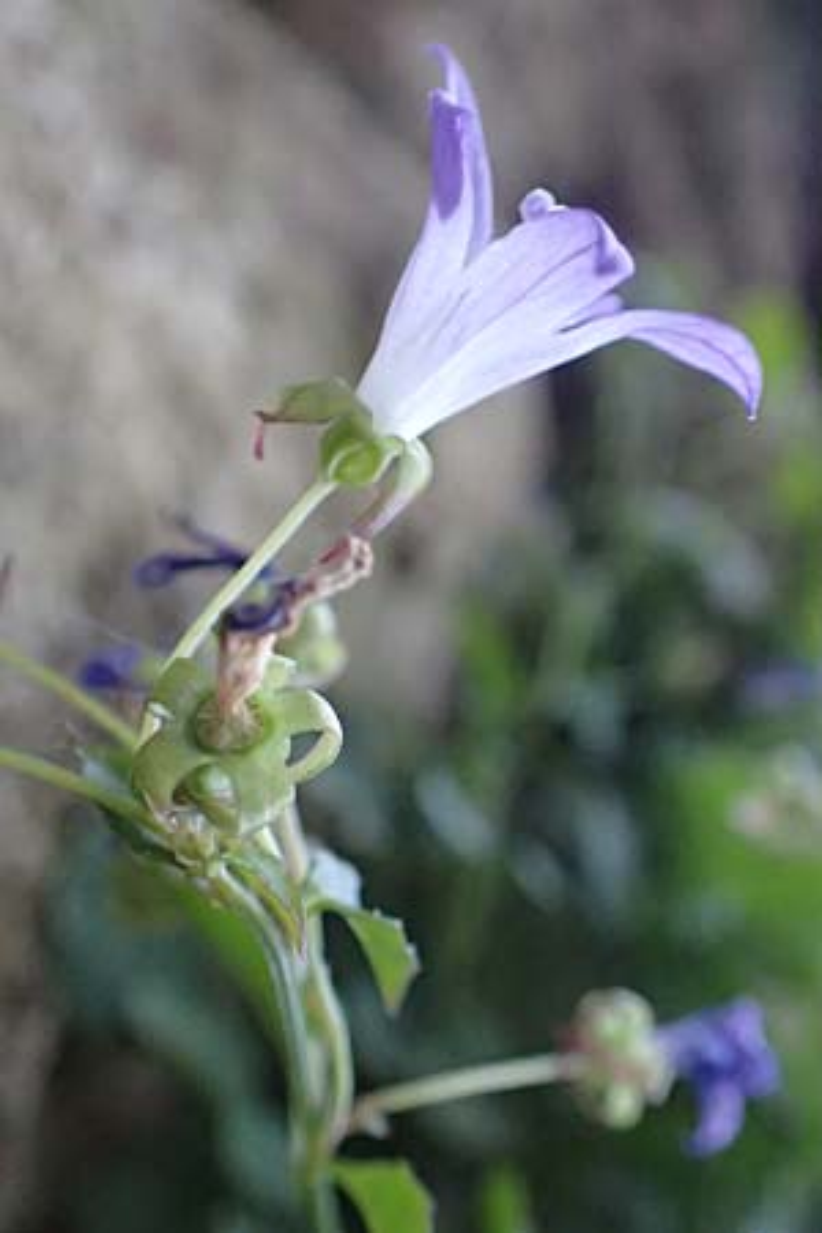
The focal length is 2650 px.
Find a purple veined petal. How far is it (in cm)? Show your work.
Position in the image: (554, 349)
Edges: (398, 409), (743, 335)
Size in pixels = sqrt((743 - 398)**2 + (409 - 335)**2) = 353 px
Physical size ~ 1.9 cm
Distance = focal length * physical size / size in pixels = 2650 * 1.9 / 353 = 14.3 cm
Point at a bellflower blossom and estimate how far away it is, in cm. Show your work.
Position in the image: (513, 291)
Edges: (409, 258), (760, 376)
Size in pixels = sqrt((760 - 409)**2 + (376 - 258)**2) = 370 px
Physical size ~ 2.0 cm
Distance = focal length * physical size / size in pixels = 2650 * 2.0 / 370 = 14.3 cm
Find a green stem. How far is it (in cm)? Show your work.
Position in the image: (464, 1086)
Edges: (354, 1108), (579, 1061)
Size in pixels = sqrt((579 - 354)**2 + (1108 - 1061)**2) = 230 px
Physical size ~ 1.6 cm
Distance = focal length * physical size / size in pixels = 2650 * 1.6 / 230 = 18.4 cm
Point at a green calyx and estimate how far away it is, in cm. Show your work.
Position in the image: (231, 749)
Edges: (132, 774), (338, 724)
Size in pixels = sqrt((338 - 132)**2 + (774 - 724)**2) = 212 px
Physical size ~ 1.1 cm
Distance = focal length * physical size / size in pixels = 2650 * 1.1 / 212 = 13.8 cm
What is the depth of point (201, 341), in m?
0.230
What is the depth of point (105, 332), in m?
0.215
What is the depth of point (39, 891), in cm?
20.7
